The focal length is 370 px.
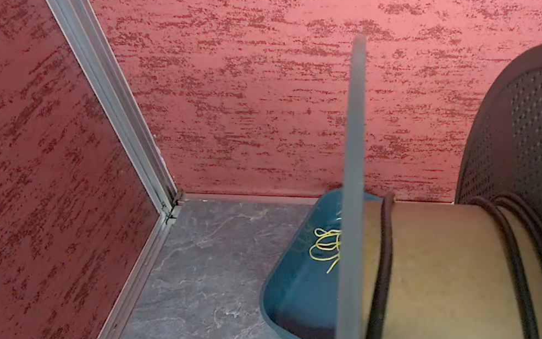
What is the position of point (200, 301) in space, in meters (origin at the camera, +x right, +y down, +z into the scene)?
(-0.099, 0.187, 0.612)

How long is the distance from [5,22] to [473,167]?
20.87 inches

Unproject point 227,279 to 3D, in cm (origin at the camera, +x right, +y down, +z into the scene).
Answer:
(-6.1, 16.2, 62.7)

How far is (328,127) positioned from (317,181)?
0.129 metres

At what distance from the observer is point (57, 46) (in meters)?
0.559

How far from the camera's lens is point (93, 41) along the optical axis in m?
0.581

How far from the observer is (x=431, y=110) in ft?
1.738

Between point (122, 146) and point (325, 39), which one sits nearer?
point (325, 39)

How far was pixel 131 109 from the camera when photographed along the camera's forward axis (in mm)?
666

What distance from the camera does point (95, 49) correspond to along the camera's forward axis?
1.915ft

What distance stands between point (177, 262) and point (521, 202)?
61.0cm

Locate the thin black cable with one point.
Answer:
(525,310)

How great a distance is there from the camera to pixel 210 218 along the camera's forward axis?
72.0 cm

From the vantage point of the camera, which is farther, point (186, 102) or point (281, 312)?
point (186, 102)

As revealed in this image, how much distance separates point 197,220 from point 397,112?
0.403 meters

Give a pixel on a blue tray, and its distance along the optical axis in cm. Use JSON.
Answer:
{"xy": [300, 299], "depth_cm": 57.0}

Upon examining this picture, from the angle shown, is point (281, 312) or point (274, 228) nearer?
point (281, 312)

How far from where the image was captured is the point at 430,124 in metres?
0.547

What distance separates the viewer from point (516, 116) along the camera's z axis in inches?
5.07

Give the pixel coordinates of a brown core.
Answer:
(448, 310)
